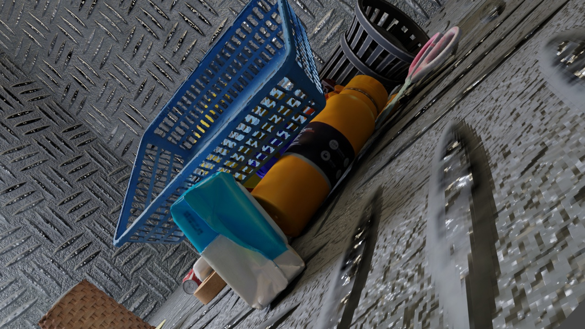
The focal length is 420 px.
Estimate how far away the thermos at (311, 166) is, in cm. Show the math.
Edges: (382, 84), (271, 218)
Physical size across the view ≈ 22.2 cm
Apparent size = √((382 - 271)² + (218 - 84)²) = 174 px
Distance from the camera = focal length × physical size / apparent size = 420 × 22.2 / 174 = 53.6 cm
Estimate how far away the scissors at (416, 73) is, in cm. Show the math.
Edges: (375, 120), (460, 35)
Physical size across the view ≈ 16.2 cm
Apparent size = √((460 - 375)² + (120 - 35)²) = 120 px
Distance from the camera = focal length × physical size / apparent size = 420 × 16.2 / 120 = 56.7 cm
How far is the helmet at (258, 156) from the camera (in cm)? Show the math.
Edges: (282, 90), (203, 175)
Physical size across the view ≈ 21.8 cm
Apparent size = √((282 - 203)² + (175 - 90)²) = 116 px
Distance from the camera = focal length × physical size / apparent size = 420 × 21.8 / 116 = 78.9 cm
